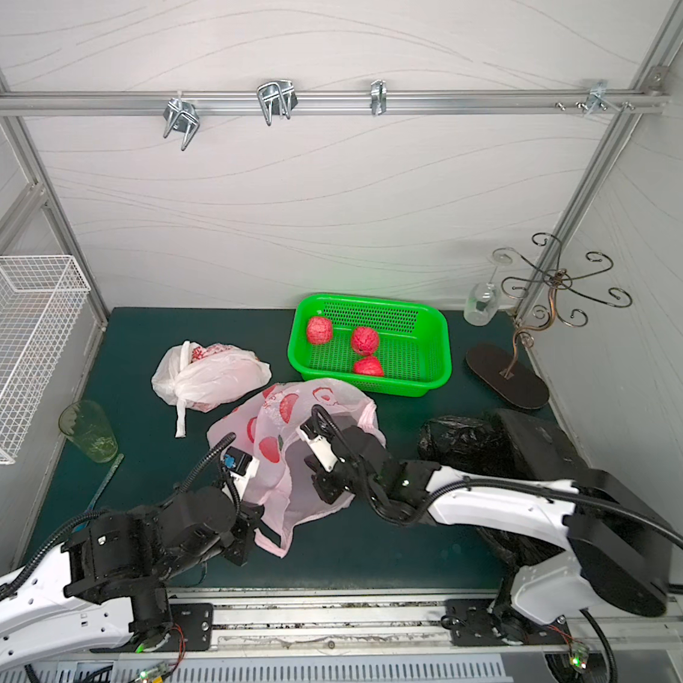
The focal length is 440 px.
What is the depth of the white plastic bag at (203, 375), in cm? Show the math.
Physical span: about 20.6 cm
Opposite edges: (163, 400), (243, 350)
Span in pixels = sqrt((243 - 163)^2 + (400 - 350)^2) = 94 px
Distance = focal length * physical span / span in pixels = 440 * 20.6 / 94 = 96.4 cm
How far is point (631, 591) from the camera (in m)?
0.434
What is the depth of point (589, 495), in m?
0.493
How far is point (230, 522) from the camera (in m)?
0.506
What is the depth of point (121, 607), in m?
0.628
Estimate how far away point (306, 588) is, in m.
0.812
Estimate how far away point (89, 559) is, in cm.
46.6
